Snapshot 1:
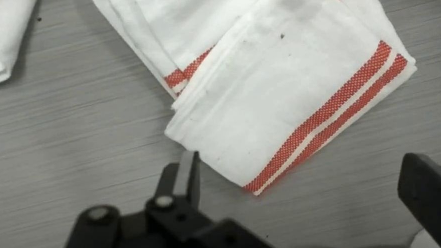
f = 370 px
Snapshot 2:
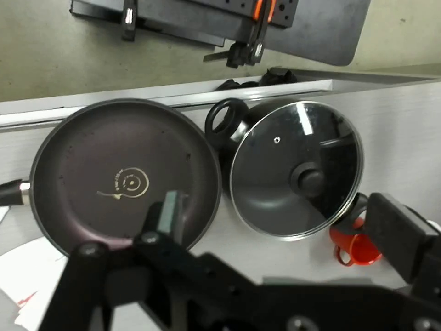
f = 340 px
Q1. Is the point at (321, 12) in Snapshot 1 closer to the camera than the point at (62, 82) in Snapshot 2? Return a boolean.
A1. True

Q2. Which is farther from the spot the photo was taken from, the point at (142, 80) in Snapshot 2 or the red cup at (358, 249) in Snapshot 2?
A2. The point at (142, 80) in Snapshot 2.

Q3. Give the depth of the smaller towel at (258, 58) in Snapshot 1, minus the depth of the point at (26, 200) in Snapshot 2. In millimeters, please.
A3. -290 mm.

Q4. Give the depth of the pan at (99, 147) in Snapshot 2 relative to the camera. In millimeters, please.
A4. Around 572 mm.

